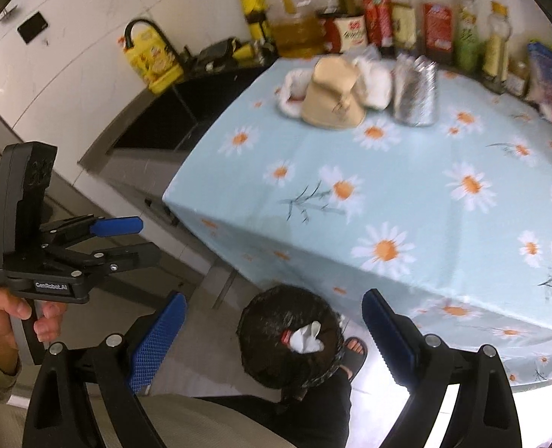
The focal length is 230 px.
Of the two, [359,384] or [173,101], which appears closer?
[173,101]

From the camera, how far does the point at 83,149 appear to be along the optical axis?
1.664 ft

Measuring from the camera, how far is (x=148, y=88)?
24.05 inches

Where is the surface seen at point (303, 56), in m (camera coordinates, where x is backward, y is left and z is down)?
(-0.422, -0.063, -0.377)

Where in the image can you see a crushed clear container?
[417,93]

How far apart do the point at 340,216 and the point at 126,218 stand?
21.9cm

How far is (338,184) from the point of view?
9.14 inches

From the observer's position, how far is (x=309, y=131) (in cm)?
28.6

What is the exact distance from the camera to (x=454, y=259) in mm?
159

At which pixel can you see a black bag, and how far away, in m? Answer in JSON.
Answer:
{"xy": [267, 320], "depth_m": 0.569}

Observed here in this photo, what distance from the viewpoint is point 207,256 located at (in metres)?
1.18

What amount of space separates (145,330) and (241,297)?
1.09 metres

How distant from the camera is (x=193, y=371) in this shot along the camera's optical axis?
0.97 meters

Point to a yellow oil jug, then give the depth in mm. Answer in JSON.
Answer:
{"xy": [154, 63], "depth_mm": 542}

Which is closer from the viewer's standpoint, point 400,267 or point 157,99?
point 400,267

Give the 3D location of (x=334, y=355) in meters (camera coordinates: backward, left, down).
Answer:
(-0.443, -0.130, 0.290)

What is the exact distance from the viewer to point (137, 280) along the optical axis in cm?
85.0

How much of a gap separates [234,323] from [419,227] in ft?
3.43

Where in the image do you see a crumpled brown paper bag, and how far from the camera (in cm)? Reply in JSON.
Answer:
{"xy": [331, 97], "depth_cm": 22.7}

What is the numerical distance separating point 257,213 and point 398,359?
20.0 cm

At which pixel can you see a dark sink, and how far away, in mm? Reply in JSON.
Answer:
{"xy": [169, 116], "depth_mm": 658}

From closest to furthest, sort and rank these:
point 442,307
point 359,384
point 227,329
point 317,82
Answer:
point 442,307 → point 317,82 → point 359,384 → point 227,329
